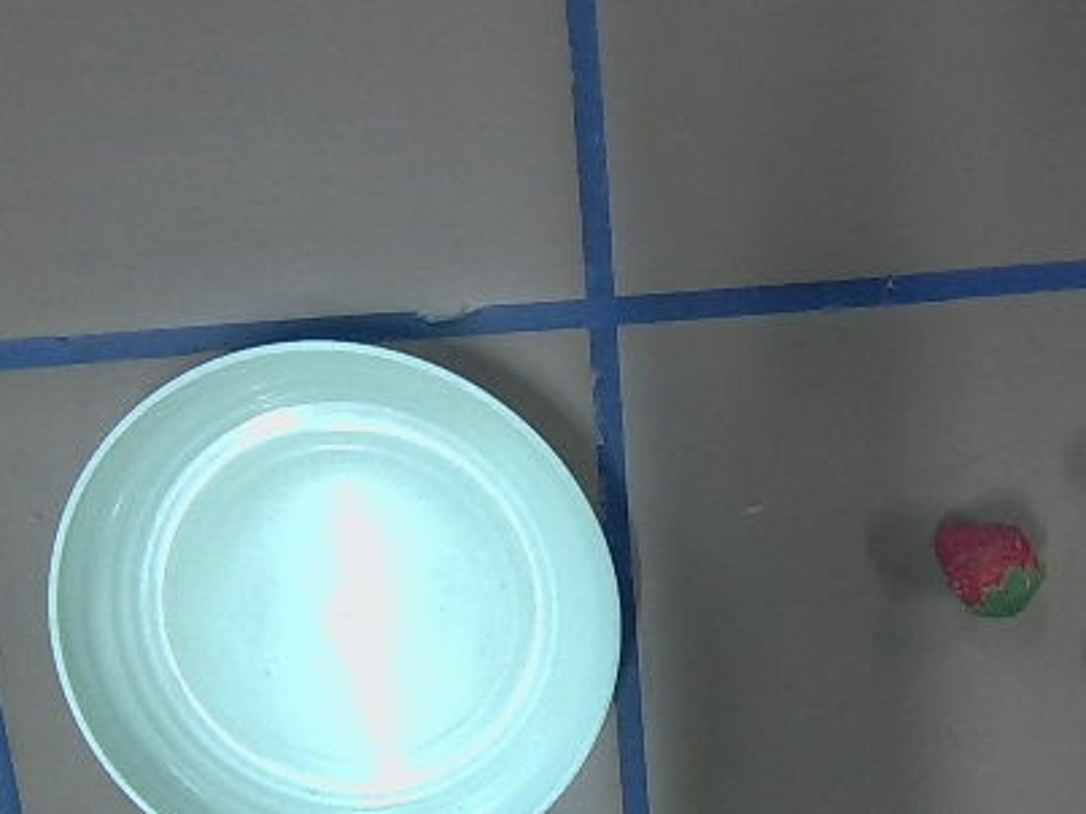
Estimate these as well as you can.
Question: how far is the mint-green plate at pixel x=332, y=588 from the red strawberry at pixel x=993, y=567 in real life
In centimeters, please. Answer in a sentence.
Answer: A straight line from the red strawberry at pixel x=993, y=567 to the mint-green plate at pixel x=332, y=588 would be 23.2 cm long.

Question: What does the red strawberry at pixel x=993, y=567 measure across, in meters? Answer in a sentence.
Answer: For the red strawberry at pixel x=993, y=567, the width is 0.034 m.

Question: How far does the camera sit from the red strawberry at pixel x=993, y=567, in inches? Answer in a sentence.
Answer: From where the picture was taken, the red strawberry at pixel x=993, y=567 is about 17.0 in away.

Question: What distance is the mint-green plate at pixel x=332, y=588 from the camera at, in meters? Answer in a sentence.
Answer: Seen from the camera, the mint-green plate at pixel x=332, y=588 lies at a depth of 0.454 m.

